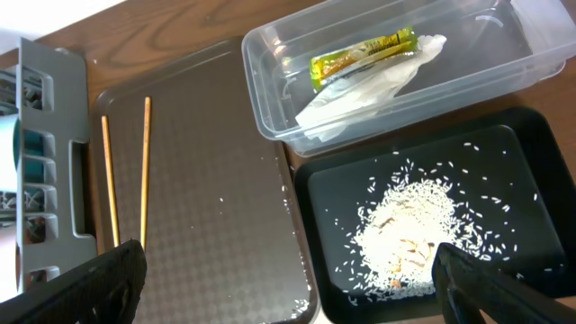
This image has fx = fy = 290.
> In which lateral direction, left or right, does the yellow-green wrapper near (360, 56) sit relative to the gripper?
Right.
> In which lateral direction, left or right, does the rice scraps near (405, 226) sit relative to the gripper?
Right.
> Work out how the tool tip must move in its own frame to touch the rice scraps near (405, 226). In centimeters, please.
13.9cm right, then 14.1cm down, then 20.8cm forward.
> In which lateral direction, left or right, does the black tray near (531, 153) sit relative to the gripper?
Right.
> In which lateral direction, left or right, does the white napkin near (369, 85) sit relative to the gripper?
Right.
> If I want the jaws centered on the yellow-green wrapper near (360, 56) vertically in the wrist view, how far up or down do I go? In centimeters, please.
3.9cm up.
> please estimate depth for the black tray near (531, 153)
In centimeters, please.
32.1cm.
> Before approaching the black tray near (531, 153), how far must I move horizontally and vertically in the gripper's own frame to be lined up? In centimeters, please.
27.2cm right, then 5.5cm down.
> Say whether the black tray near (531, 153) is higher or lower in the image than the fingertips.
Higher.
